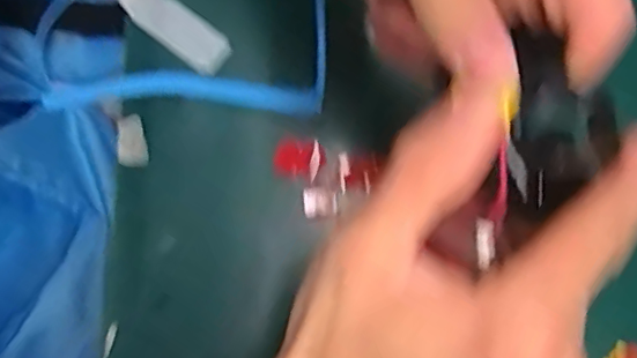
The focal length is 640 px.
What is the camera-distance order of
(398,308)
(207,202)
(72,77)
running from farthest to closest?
1. (72,77)
2. (207,202)
3. (398,308)

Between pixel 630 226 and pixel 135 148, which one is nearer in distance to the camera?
pixel 630 226

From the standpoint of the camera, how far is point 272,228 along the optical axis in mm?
310

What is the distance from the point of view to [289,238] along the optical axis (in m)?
0.309

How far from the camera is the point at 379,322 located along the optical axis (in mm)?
190

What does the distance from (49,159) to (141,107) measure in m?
0.178

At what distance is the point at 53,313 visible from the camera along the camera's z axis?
1.509 feet

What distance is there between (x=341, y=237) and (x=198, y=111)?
148mm

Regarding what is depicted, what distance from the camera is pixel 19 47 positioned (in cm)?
45.3

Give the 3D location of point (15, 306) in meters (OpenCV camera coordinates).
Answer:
(-0.225, 0.095, 0.464)

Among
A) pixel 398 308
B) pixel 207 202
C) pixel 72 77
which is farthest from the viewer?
pixel 72 77

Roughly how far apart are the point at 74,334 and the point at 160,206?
0.209 m

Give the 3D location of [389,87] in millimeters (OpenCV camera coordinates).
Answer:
(36, -48, 340)

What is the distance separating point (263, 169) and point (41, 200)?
0.697ft

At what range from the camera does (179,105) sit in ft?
1.033

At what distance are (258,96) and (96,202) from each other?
0.732ft

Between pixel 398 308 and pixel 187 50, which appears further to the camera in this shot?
pixel 187 50

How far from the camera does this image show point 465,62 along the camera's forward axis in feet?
0.653

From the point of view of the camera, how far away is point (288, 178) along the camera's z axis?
0.313m

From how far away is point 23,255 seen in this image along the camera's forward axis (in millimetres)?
449

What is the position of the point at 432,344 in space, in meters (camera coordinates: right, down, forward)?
(0.033, 0.048, 0.184)

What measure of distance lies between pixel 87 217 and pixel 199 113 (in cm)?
21.2

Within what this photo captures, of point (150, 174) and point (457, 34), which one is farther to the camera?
point (150, 174)
